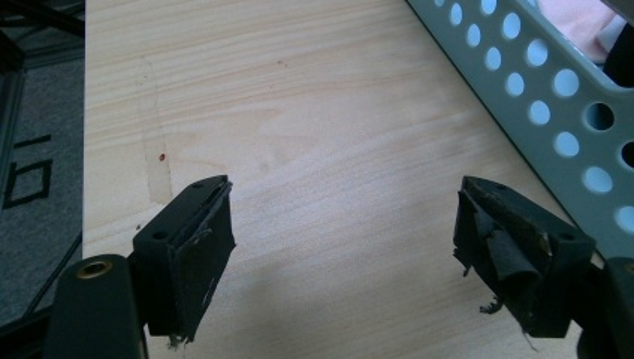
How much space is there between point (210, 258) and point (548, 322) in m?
0.077

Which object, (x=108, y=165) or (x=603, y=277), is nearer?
(x=603, y=277)

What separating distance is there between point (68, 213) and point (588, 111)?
103.4 cm

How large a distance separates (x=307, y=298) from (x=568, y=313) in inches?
2.98

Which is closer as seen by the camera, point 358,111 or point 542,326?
point 542,326

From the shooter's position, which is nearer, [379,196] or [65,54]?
[379,196]

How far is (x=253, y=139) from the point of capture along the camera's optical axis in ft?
0.484

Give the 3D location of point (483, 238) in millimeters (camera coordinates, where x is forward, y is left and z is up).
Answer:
(82, -42, -15)

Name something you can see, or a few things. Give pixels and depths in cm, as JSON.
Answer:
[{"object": "perforated basket wall", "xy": [539, 96], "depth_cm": 11.7}]

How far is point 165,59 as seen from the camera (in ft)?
0.566

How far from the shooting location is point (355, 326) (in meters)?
0.111

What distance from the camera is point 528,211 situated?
7.3 cm

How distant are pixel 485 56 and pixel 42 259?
1.006 meters

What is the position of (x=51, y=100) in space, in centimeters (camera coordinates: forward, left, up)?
(100.1, 82.6, 24.5)

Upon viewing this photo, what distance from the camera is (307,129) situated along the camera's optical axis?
0.490ft

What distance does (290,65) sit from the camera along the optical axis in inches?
6.62

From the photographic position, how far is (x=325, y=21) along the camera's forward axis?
0.183 metres

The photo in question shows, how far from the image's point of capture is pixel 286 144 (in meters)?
0.146
